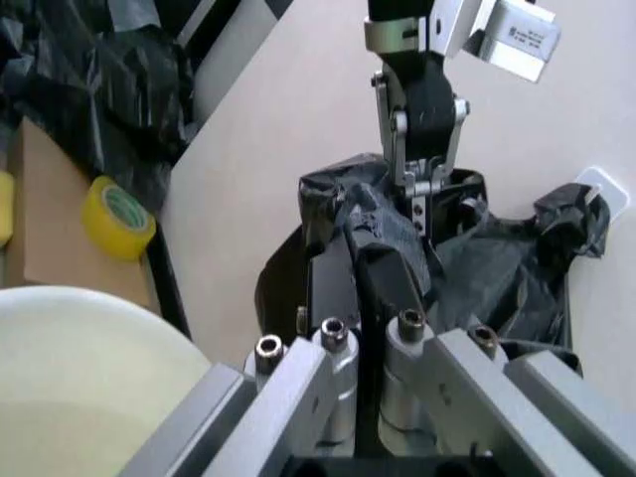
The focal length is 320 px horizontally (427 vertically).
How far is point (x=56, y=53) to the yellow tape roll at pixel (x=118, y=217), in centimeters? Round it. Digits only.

27

